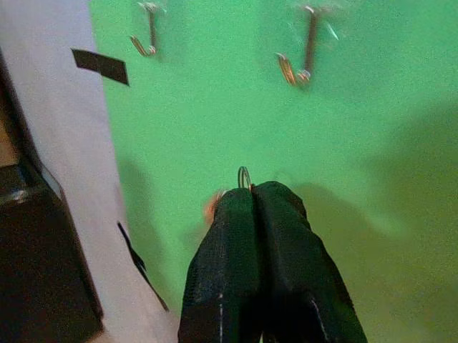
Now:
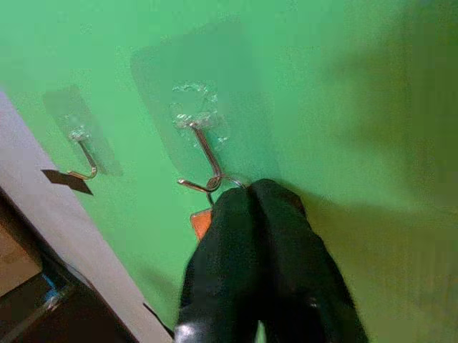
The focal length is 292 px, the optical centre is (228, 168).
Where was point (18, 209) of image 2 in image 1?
[15, 94]
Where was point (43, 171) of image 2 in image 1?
[73, 51]
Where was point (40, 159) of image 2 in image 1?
[77, 34]
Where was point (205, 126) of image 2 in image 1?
[324, 15]
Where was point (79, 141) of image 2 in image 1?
[151, 13]
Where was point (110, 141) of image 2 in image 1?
[189, 20]
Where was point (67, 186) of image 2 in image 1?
[97, 72]
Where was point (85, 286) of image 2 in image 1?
[54, 194]
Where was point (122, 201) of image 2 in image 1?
[162, 97]
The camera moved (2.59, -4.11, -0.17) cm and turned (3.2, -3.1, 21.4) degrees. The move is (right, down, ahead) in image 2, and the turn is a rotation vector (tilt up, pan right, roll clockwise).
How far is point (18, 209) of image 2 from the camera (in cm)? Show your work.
Match in image 1: (15, 94)
Lens distortion: small
Without the rotation = (15, 94) rotated by (-3.2, 3.1, -21.4) degrees = (30, 189)
Disparity in y = 189 − 209 = -20 px
Pixels from centre = 189 − 168 = 21 px
Depth = (focal length × move down − pixels from centre × move ahead) / disparity = (292 × (-4.11) − 21 × (-0.17)) / (-20) = (-1200.12 − (-3.57)) / (-20) = -1196.55 / (-20) = 59.8 cm
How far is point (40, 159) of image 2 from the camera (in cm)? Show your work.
Match in image 1: (77, 34)
Lens distortion: small
Without the rotation = (77, 34) rotated by (-3.2, 3.1, -21.4) degrees = (65, 114)
Disparity in y = 114 − 159 = -45 px
Pixels from centre = 114 − 168 = -54 px
Depth = (focal length × move down − pixels from centre × move ahead) / disparity = (292 × (-4.11) − (-54) × (-0.17)) / (-45) = (-1200.12 − 9.18) / (-45) = -1209.3 / (-45) = 26.9 cm
